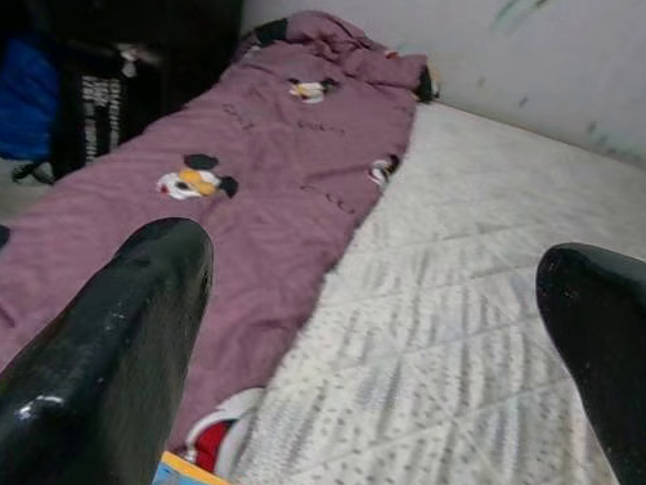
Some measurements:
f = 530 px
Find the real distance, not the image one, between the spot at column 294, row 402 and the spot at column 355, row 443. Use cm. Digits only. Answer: 7.6
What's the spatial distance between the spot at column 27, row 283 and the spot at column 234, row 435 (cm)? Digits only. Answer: 29.0
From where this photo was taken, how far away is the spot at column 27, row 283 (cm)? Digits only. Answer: 58.4
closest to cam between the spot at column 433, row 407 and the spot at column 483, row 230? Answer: spot at column 433, row 407
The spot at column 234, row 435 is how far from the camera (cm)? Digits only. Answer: 49.0
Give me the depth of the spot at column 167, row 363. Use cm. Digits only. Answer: 8.1
